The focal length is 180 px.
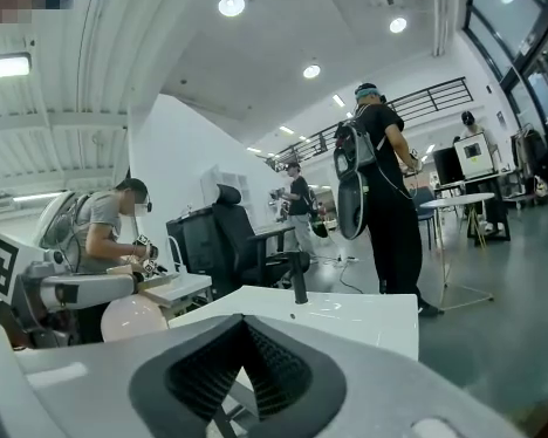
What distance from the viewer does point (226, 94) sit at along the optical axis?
513.1 cm

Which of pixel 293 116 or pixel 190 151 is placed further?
pixel 293 116

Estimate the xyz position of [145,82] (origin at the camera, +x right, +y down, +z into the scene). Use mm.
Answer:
(-1147, -1336, 1181)

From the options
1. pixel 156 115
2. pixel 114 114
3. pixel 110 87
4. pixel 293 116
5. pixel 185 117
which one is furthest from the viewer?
pixel 293 116

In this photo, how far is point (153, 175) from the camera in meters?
1.563

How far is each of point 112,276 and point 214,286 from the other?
1.485 m

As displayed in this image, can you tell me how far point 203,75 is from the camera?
13.350 feet

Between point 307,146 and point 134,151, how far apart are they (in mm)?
6097

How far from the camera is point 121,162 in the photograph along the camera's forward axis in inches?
89.02

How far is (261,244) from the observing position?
1.102m

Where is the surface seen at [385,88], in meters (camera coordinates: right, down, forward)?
(3.679, -4.128, 4.633)

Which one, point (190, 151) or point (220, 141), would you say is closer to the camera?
point (190, 151)

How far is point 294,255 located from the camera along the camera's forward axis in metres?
0.571

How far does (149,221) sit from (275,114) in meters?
6.759

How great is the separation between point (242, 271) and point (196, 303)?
0.413 m

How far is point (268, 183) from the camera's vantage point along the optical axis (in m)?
4.360

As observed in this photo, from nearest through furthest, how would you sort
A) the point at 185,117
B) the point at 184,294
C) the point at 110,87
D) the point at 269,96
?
the point at 184,294, the point at 110,87, the point at 185,117, the point at 269,96

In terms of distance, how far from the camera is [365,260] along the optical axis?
7.467 feet

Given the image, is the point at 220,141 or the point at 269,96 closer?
the point at 220,141

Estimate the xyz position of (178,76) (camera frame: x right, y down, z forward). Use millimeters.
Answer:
(-2474, -4053, 3763)

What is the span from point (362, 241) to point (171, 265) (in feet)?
11.007

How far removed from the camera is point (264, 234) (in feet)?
3.581

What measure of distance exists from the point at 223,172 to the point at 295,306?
110.65 inches
